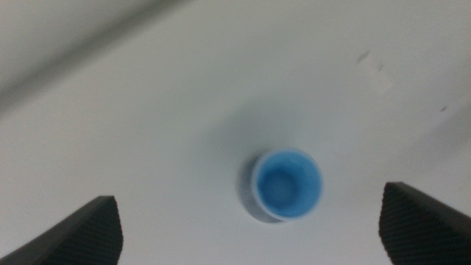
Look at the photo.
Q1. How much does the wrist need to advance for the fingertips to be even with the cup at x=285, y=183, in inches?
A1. 9.8 in.

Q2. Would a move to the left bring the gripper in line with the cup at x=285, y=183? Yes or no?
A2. No.

